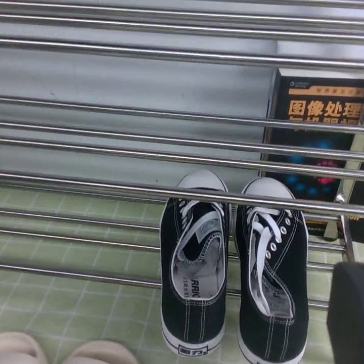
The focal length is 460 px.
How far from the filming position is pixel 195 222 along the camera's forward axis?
0.57 m

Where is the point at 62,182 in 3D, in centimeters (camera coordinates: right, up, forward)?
(-14.3, -0.2, 54.1)

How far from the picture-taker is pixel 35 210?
2.613 feet

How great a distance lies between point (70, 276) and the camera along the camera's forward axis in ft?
2.13

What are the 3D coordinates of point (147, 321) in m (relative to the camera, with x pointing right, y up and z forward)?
(-0.046, -0.186, 0.608)

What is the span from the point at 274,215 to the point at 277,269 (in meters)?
0.07

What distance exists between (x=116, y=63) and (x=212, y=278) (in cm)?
33.6

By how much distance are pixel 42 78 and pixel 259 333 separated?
18.75 inches

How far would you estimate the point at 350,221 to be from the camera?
28.21 inches

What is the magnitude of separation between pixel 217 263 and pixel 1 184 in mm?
479

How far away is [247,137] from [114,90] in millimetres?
217

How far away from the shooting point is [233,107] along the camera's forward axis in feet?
2.21

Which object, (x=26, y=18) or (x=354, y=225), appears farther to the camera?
(x=354, y=225)

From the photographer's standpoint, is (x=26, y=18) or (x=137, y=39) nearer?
(x=26, y=18)

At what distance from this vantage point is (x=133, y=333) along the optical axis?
59.5 cm

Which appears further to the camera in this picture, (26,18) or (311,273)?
(311,273)

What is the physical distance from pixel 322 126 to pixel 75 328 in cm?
41.8

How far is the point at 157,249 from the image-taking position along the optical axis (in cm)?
71.1

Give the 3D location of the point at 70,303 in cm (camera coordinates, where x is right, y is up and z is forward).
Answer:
(-15.4, -16.8, 63.3)

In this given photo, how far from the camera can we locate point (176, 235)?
0.57 meters

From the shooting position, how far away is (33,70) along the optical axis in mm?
685
